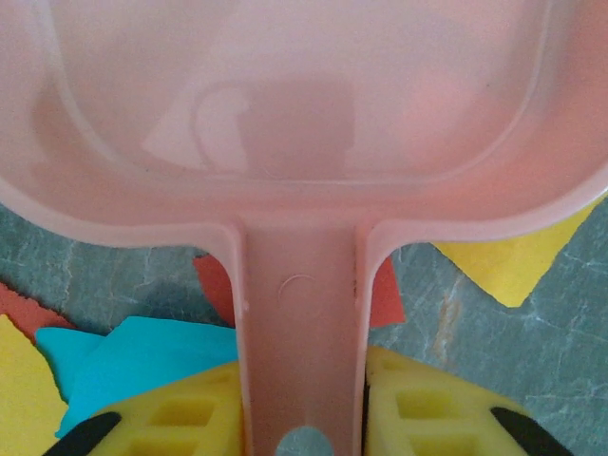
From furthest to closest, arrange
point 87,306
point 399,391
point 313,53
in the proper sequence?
1. point 87,306
2. point 313,53
3. point 399,391

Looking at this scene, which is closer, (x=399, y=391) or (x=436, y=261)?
(x=399, y=391)

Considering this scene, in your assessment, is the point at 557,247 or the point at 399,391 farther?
the point at 557,247

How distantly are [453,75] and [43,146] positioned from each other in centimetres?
9.2

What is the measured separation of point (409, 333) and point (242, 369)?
60mm

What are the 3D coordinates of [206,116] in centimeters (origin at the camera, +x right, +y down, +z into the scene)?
(-2.3, -2.7, 9.1)

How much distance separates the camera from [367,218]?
66mm

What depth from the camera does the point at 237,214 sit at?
2.64 inches

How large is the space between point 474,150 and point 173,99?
0.07m

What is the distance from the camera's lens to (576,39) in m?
0.08

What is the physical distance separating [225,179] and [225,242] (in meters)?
0.04

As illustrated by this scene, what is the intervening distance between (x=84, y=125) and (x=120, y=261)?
0.04 metres

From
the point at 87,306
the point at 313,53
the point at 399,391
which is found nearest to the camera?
the point at 399,391

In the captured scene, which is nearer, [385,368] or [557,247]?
[385,368]

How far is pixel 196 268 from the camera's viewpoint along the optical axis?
10.5cm

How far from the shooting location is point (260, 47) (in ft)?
0.29

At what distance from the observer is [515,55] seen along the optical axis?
87mm

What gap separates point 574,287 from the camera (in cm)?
10.7

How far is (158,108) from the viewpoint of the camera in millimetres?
90

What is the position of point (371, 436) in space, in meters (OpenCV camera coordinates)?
(0.012, 0.036, 0.064)

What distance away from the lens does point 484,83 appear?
8.9 centimetres

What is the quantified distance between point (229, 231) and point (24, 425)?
0.11 m

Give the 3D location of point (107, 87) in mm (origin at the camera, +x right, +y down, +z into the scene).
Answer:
(-46, -34, 89)
